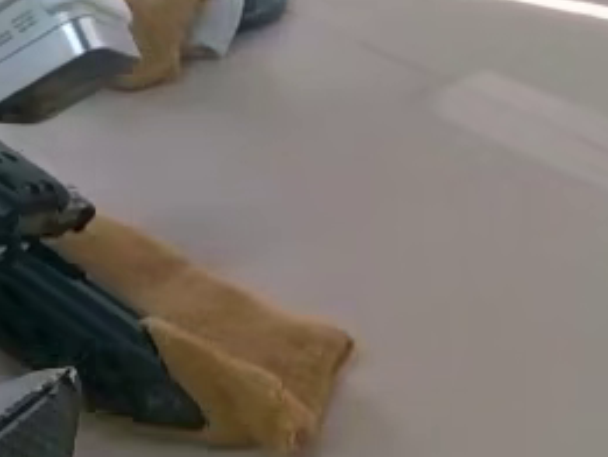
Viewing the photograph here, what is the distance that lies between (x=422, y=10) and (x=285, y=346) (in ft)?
1.141

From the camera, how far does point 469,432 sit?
0.261m

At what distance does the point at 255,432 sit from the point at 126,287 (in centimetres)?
8.0

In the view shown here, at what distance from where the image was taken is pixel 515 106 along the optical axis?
1.498 feet

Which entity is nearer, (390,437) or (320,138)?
(390,437)

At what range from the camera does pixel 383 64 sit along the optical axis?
1.664 ft

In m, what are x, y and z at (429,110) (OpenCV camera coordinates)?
(0.061, -0.056, 0.455)

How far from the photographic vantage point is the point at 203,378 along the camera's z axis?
0.262m

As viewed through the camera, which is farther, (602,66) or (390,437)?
(602,66)

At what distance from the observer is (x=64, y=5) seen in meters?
0.256

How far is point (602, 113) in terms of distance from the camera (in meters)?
0.446

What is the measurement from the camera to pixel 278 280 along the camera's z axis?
0.331m

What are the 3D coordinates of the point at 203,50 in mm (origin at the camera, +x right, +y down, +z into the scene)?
(-55, -98, 520)

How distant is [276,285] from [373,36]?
0.256 meters

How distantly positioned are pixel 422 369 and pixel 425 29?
1.023 ft

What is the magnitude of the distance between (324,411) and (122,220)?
141 millimetres

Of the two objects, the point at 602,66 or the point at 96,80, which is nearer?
the point at 96,80

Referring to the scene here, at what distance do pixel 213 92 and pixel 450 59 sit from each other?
131 mm

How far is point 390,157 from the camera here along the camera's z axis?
1.357 feet

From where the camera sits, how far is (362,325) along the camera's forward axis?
30.5 cm

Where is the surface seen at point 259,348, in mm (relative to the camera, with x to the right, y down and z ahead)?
(-13, 38, 285)
